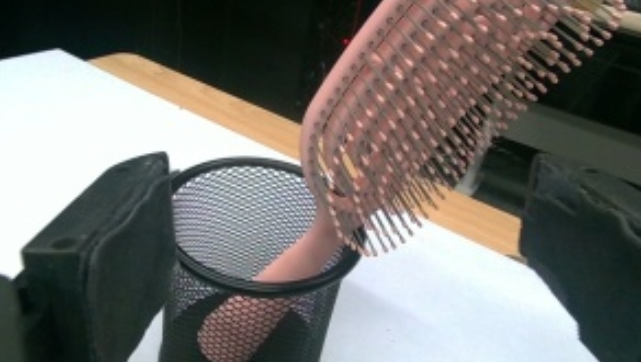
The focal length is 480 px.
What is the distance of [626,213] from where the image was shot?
7.3cm

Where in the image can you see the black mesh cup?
[253, 323]

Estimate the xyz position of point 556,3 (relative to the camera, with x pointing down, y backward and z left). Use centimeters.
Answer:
(-5.2, -13.9, -6.9)

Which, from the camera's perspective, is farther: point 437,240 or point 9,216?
point 437,240

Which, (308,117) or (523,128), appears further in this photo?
(523,128)

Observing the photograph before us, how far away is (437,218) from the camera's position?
430mm

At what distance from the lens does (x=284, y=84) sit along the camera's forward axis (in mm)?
1600

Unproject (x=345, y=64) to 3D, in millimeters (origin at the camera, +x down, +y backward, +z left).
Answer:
(-39, -158, -8)

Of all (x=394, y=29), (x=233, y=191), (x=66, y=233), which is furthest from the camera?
(x=233, y=191)

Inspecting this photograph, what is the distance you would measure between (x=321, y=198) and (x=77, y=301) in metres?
0.123

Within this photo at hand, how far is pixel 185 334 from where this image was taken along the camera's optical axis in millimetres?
206

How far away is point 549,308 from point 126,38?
4.584 ft

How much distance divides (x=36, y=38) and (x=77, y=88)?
2.965 feet

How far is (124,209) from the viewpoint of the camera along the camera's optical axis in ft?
0.233

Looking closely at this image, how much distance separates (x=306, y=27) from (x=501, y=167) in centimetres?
105.3

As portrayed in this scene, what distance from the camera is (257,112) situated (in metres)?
0.542

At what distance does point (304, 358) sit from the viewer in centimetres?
21.8

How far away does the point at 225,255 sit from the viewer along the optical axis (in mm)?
240
